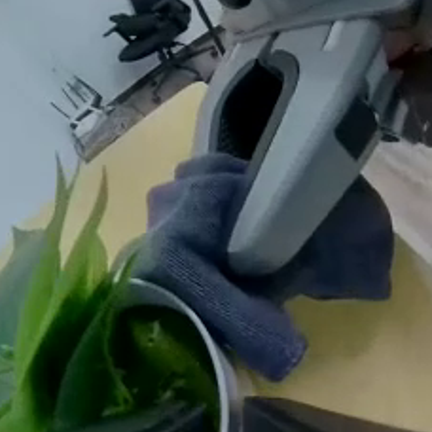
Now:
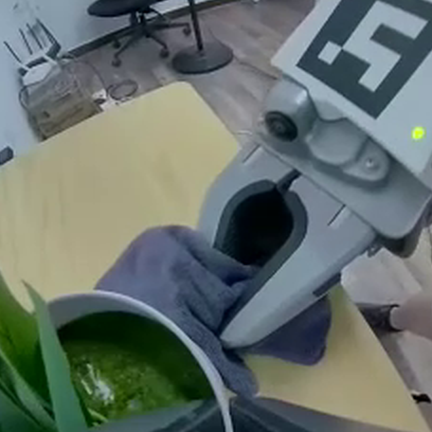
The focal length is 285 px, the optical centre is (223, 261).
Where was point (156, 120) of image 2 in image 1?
[178, 118]
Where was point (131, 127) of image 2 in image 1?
[158, 131]
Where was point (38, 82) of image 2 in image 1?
[89, 131]
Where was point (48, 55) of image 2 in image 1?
[92, 106]
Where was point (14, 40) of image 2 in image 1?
[59, 100]
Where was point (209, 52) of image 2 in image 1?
hidden
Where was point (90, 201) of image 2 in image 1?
[128, 199]
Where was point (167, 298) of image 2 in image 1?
[164, 228]
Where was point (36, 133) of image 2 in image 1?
hidden
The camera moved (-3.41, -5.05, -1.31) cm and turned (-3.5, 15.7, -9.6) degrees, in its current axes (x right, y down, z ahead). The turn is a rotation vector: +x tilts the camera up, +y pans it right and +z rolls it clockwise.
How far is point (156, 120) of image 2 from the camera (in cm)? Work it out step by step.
Same point in image 1: (178, 118)
Lens distortion: too large to triangulate
Depth ≈ 33.2 cm
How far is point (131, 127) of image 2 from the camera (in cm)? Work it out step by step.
Same point in image 1: (158, 131)
Lens distortion: too large to triangulate
Depth ≈ 33.1 cm
